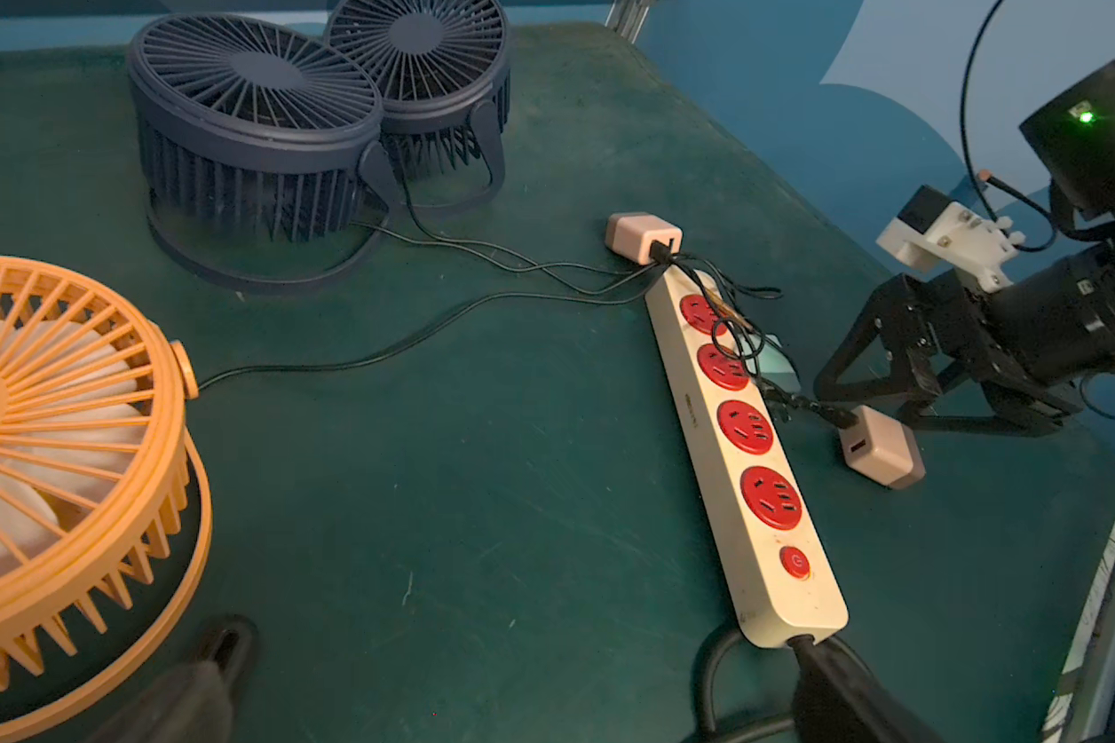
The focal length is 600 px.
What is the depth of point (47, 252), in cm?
31.4
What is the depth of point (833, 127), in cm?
61.7
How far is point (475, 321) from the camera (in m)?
0.376
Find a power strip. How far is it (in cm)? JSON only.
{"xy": [779, 578], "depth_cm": 29.7}
